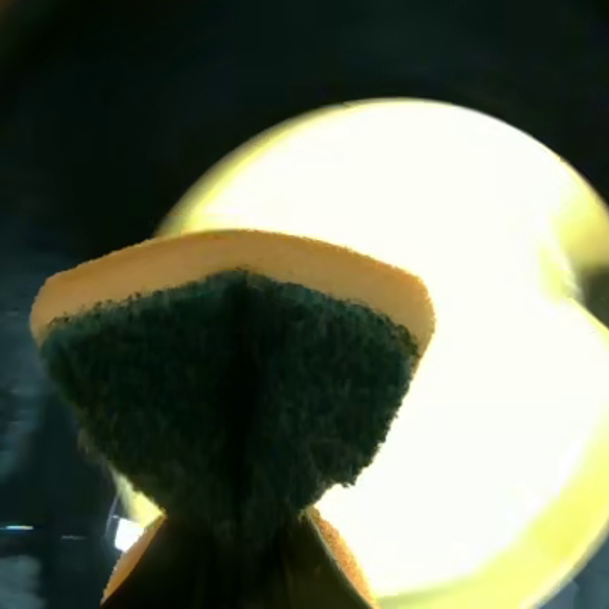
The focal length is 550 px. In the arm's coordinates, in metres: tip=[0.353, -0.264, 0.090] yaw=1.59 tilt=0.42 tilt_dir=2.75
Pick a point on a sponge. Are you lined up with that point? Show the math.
Sponge: pixel (234, 381)
Where the gripper would land: (234, 500)
Offset right in the picture ≈ -0.003 m
Offset up in the picture ≈ 0.026 m
Picture right, in the arm's axes = (cos(yaw), sin(yaw)) = (cos(1.59), sin(1.59)) = (-0.019, 1.000)
Picture up, in the arm's axes = (-sin(yaw), cos(yaw)) = (-1.000, -0.019)
Move = offset right × picture right + offset up × picture up = -0.003 × (-0.019, 1.000) + 0.026 × (-1.000, -0.019) = (-0.026, -0.003) m
Target = tip + move = (0.353, -0.264) + (-0.026, -0.003) = (0.327, -0.267) m
Distance to move = √((-0.026)² + (-0.003)²) = 0.026 m
Lined up (within 0.02 m)? 0.026 ≥ 0.02, so no
